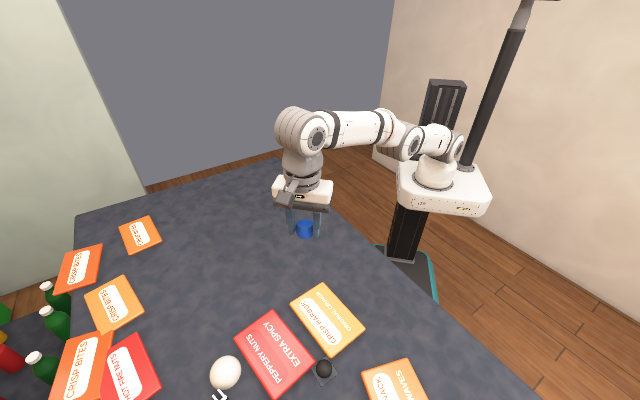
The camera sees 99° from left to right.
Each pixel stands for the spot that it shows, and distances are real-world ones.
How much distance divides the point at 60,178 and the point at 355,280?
5.938 ft

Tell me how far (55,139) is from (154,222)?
2.980 ft

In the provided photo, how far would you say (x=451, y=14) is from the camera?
1.97 meters

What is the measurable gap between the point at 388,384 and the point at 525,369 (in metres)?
1.27

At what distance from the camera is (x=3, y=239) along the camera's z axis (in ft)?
5.28

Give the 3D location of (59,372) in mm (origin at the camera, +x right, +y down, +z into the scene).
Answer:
(-678, 449, 717)

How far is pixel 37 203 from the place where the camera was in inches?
63.42

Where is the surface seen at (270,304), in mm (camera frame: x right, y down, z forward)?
(-160, 337, 890)

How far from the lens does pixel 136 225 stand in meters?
1.16

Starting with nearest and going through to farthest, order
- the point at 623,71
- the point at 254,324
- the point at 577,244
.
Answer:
1. the point at 254,324
2. the point at 623,71
3. the point at 577,244

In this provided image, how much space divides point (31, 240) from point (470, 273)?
2.86 m

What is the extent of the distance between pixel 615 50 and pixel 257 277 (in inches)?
80.14

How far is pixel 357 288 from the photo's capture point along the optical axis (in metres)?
0.94

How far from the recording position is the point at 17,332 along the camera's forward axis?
1215 mm

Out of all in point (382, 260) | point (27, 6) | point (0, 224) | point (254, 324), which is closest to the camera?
point (254, 324)

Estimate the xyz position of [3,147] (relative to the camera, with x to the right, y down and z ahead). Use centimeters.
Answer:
(-161.9, -26.9, 141.0)

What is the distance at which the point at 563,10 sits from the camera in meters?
1.49

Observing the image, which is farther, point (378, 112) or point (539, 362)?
point (539, 362)

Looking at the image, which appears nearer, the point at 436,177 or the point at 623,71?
the point at 436,177

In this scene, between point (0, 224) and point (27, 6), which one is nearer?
point (27, 6)

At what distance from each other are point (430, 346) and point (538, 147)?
168.5 cm

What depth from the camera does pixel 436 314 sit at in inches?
34.24

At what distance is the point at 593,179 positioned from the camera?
162.6cm
